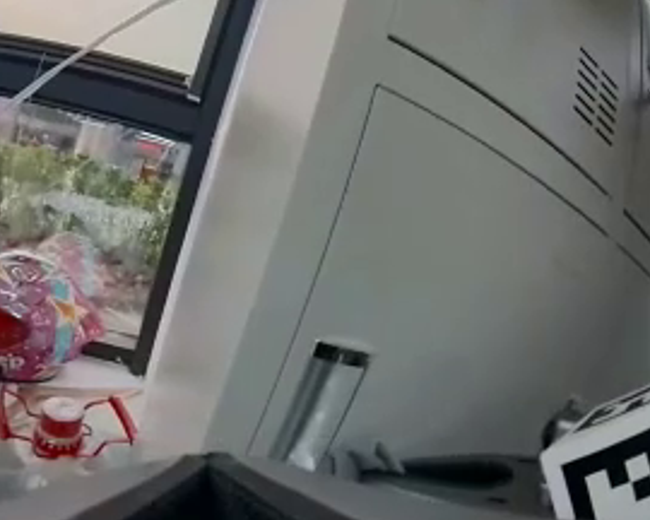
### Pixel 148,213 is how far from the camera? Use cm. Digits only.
89.1

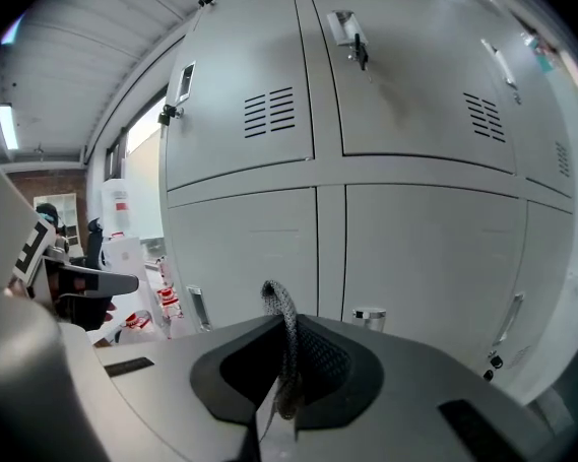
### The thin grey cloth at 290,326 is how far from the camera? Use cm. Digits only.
9.2

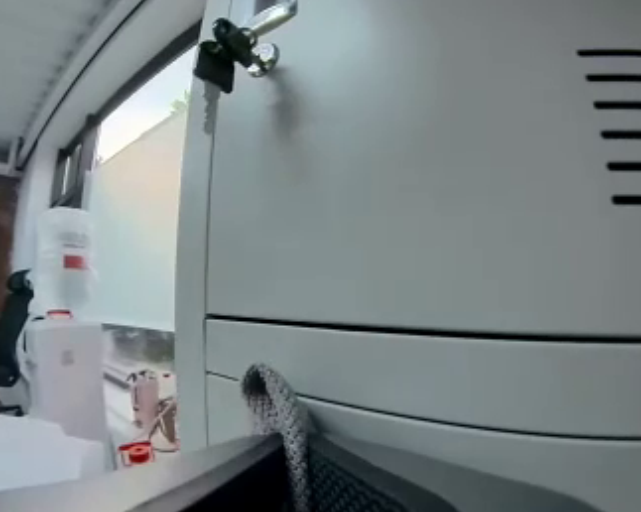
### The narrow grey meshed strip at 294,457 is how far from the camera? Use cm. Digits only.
8.9

